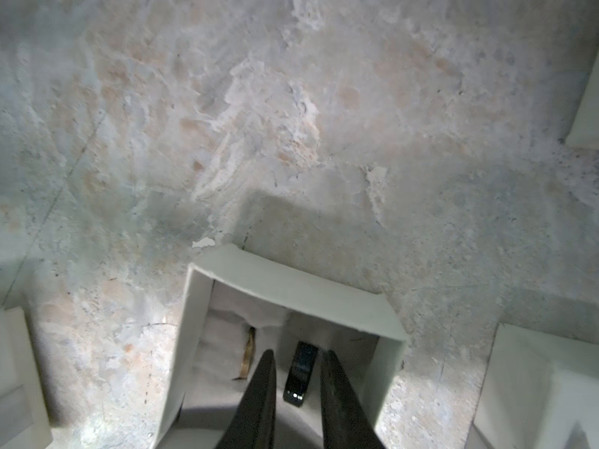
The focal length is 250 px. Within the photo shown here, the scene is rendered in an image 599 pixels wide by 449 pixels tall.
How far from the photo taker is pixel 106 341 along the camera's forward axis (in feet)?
0.42

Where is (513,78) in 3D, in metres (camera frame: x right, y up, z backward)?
(0.082, 0.052, -0.097)

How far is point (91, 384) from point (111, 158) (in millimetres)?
110

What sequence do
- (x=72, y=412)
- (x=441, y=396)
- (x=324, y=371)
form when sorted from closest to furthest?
(x=324, y=371), (x=441, y=396), (x=72, y=412)

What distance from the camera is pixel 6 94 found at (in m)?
0.12

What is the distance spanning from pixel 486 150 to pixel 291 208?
80mm

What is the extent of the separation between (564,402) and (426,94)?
4.31 inches

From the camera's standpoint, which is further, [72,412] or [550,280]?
[72,412]

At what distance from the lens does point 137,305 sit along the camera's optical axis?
12.4 cm

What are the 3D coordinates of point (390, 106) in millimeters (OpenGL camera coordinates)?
(37, 45, -103)

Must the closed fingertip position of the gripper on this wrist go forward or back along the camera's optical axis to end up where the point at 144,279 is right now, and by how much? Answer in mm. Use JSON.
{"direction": "forward", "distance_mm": 26}

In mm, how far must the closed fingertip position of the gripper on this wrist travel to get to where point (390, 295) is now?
48

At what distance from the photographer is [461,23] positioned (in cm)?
9.7

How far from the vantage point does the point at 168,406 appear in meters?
0.09

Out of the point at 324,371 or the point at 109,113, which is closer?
the point at 324,371

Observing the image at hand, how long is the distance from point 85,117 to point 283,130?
9.6 cm

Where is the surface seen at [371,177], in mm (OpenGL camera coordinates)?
(30, 18, -106)

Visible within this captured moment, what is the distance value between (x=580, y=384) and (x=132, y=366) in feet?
0.60

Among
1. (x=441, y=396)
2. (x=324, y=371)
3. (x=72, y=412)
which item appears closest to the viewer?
(x=324, y=371)

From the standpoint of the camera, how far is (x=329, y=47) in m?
0.10

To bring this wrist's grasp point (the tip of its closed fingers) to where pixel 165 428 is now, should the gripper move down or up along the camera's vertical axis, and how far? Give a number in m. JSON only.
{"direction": "down", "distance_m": 0.018}

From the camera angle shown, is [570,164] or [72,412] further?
[72,412]

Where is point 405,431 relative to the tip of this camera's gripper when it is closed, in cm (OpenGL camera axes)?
(4.9, -3.8, -2.0)

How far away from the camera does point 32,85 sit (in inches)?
4.66

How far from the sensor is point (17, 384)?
0.391ft

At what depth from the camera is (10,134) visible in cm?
12.2

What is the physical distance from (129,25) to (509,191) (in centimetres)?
17.4
